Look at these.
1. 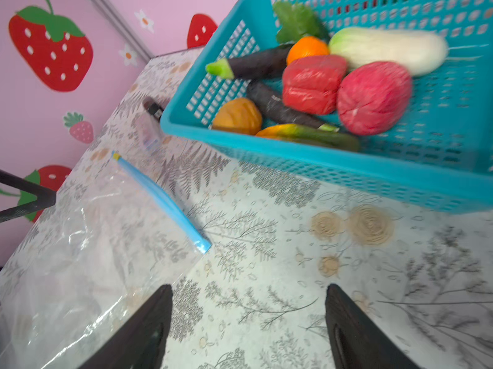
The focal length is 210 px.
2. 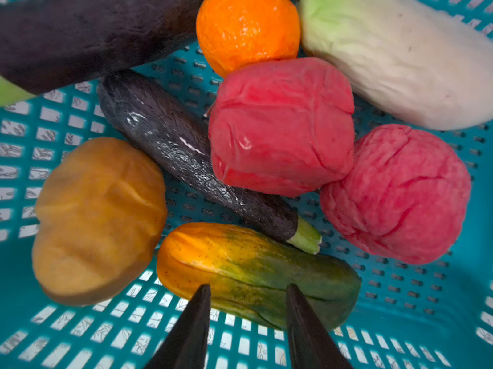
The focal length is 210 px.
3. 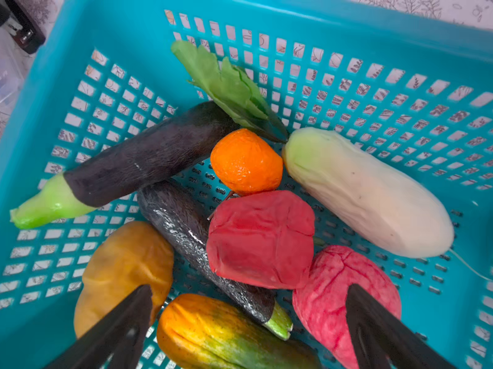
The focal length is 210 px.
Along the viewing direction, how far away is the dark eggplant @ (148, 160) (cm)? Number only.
15.1
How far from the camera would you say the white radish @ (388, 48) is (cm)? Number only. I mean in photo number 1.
22.4
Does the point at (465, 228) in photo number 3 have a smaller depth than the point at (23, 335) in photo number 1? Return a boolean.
True
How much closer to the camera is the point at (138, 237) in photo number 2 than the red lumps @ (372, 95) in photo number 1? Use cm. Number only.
7.5
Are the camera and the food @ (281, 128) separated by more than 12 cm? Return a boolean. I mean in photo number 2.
False
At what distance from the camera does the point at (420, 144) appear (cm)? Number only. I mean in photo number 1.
21.2
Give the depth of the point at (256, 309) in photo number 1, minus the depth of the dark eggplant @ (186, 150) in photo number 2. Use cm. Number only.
9.8
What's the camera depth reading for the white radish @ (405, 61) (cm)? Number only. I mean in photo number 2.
10.0
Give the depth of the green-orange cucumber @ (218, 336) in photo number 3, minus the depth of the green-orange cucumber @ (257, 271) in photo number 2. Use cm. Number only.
3.2
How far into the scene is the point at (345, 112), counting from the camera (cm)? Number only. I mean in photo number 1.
22.5
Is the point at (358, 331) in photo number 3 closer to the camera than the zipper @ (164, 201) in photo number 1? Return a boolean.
True
